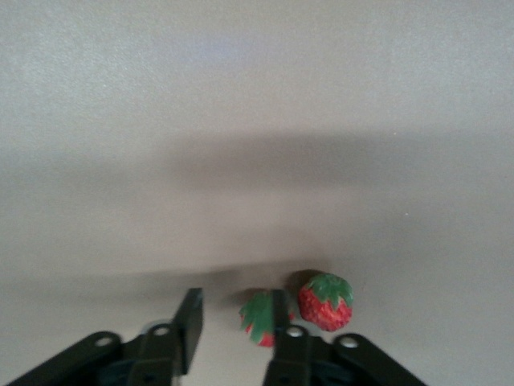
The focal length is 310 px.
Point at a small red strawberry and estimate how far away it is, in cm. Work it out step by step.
Position in the image: (325, 299)
Edges: (325, 273), (325, 330)
Size in pixels = 330 - 273 = 57 px
Physical size ≈ 3.1 cm
Depth = focal length * physical size / size in pixels = 310 * 3.1 / 57 = 16.9 cm
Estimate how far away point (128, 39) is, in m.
0.15
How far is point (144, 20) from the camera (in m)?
0.15
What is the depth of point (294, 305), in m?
0.20
